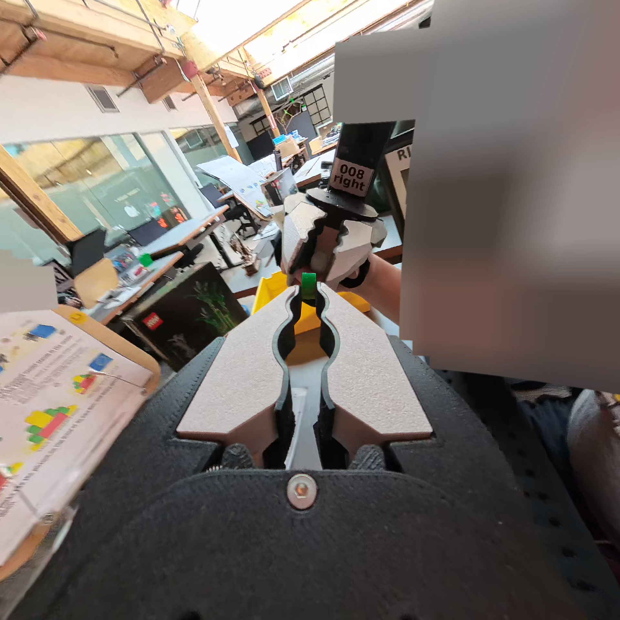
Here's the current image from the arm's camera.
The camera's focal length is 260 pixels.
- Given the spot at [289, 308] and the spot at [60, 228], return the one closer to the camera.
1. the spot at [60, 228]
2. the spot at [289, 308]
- 2
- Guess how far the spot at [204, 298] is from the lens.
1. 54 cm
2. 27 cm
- 1
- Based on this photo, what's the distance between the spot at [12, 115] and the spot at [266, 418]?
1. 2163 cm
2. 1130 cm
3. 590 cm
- 3
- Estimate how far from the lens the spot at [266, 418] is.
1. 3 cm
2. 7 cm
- 2
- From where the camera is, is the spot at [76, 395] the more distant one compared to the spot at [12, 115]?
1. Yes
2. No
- 2
